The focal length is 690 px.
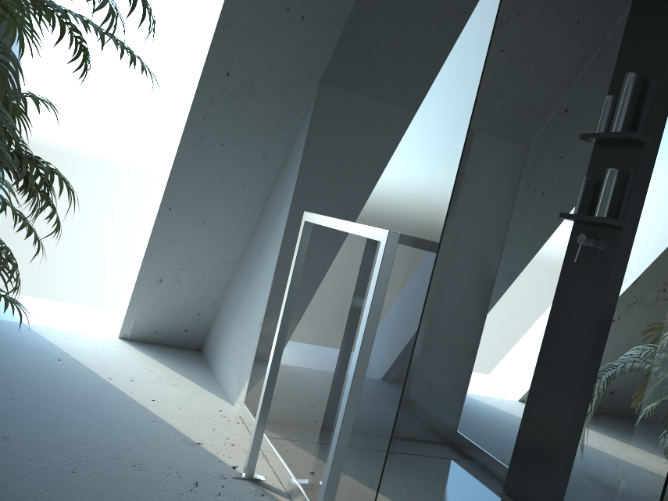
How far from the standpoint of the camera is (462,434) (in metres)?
3.09

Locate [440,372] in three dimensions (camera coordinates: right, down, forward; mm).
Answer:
(469, 539, 3068)

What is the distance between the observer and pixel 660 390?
218 centimetres

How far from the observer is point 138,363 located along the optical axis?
10.5ft

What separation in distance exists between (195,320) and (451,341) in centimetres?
132

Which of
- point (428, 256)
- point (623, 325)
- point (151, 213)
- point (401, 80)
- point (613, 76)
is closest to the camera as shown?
point (428, 256)

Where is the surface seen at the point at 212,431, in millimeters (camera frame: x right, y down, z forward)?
(-446, 664, 2509)

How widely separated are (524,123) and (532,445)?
4.36 feet

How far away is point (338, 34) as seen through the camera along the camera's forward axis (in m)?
2.60

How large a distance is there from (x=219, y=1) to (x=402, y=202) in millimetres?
1222

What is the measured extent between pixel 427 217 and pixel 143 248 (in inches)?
77.5

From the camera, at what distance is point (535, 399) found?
260 cm

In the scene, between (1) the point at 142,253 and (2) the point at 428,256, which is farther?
(1) the point at 142,253

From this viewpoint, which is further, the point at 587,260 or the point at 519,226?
the point at 519,226

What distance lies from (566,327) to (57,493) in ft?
5.82

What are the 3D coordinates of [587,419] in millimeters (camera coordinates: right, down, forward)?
(880, 588, 2432)

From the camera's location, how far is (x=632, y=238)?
241 centimetres

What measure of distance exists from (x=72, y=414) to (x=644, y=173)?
6.93 feet

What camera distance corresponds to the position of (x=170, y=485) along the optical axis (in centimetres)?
198

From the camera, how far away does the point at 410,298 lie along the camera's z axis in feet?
5.48

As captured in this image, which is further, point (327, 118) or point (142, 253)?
point (142, 253)

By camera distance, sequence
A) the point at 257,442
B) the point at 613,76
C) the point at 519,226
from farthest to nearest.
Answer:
1. the point at 519,226
2. the point at 613,76
3. the point at 257,442

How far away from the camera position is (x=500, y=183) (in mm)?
3052
